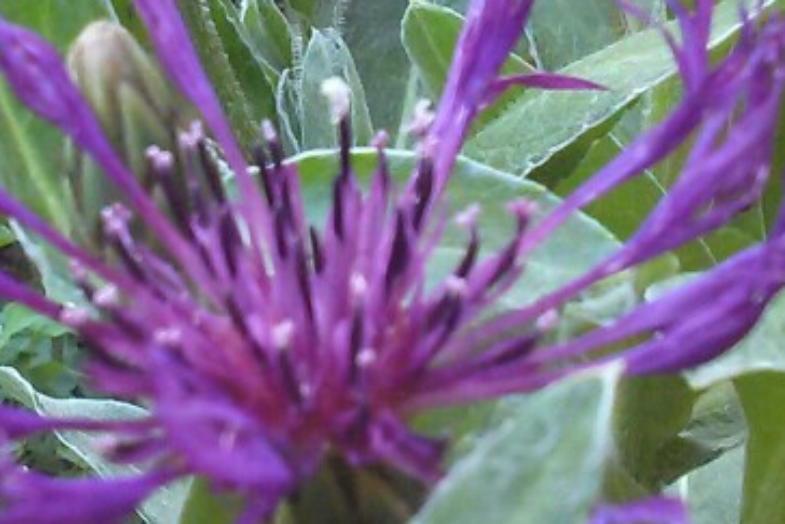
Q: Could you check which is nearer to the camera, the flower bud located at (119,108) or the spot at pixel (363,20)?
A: The flower bud located at (119,108).
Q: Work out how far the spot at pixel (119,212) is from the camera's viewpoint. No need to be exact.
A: Around 20 cm.
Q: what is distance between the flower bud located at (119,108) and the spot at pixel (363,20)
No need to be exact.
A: Around 11 cm.
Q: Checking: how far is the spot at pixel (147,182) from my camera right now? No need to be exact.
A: Around 20 cm.
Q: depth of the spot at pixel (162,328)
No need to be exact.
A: Around 19 cm.
